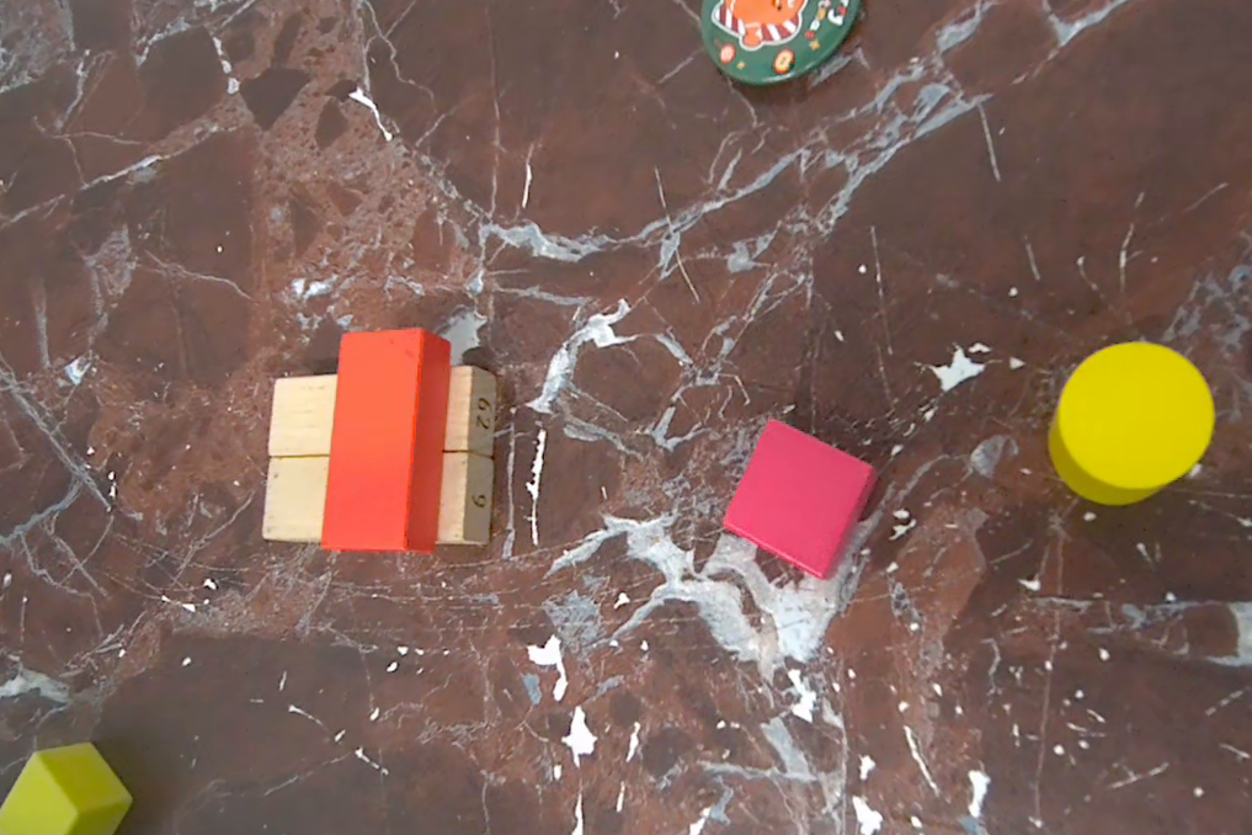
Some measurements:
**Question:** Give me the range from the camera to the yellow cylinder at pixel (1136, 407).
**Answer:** Around 178mm.

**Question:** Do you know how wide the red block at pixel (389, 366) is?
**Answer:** Around 32mm.

